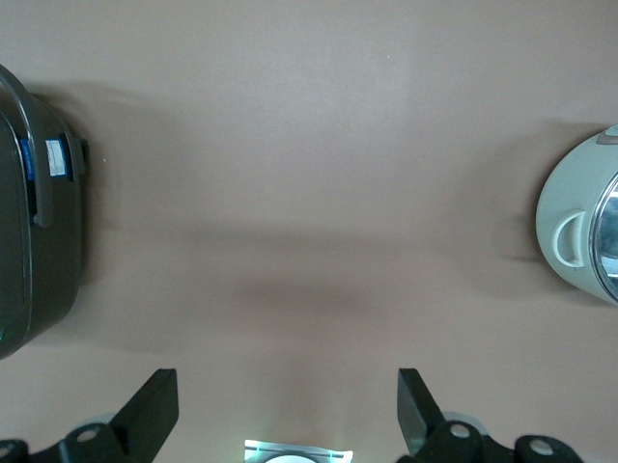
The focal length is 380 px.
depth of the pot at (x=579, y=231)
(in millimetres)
451 mm.

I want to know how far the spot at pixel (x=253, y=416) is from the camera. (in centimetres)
65 cm.

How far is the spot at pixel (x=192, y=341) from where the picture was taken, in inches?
24 in.

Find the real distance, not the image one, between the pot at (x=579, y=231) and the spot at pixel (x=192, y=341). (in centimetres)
58 cm.

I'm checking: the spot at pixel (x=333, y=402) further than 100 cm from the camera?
No.

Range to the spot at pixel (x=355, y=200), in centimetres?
56 cm.

